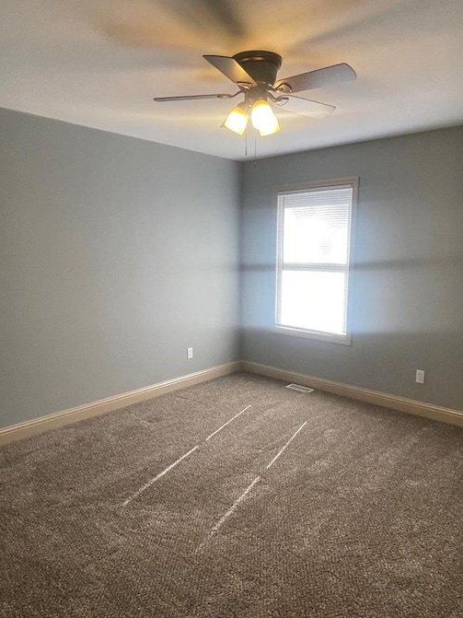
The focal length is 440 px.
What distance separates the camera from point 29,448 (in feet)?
10.5

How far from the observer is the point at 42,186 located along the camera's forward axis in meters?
3.33

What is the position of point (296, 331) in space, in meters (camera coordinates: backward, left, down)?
(-4.69, -0.70, 0.24)

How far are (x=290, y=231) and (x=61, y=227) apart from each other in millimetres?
2308

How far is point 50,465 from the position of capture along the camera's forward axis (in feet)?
9.65

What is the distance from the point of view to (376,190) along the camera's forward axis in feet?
13.0

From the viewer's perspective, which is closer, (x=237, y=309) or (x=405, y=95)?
(x=405, y=95)

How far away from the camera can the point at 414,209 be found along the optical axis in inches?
148

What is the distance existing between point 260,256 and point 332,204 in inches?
39.3

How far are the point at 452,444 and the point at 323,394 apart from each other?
1338 millimetres

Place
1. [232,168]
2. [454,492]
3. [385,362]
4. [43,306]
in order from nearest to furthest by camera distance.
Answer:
[454,492] → [43,306] → [385,362] → [232,168]

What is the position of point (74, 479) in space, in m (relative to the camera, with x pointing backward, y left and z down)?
(-2.77, 0.99, 1.07)

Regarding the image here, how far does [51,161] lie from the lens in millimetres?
3365

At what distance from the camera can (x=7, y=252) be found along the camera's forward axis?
318 centimetres

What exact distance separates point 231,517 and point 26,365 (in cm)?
195

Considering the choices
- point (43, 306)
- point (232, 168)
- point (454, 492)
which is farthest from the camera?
point (232, 168)

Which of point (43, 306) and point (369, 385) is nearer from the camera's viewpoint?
point (43, 306)

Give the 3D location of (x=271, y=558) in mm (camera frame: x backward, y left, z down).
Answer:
(-2084, -189, 1191)

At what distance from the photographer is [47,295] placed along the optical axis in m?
3.43

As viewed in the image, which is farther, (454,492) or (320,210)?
(320,210)

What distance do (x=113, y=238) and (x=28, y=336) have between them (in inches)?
42.7

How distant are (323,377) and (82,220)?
2.72 metres

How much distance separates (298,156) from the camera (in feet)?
14.8
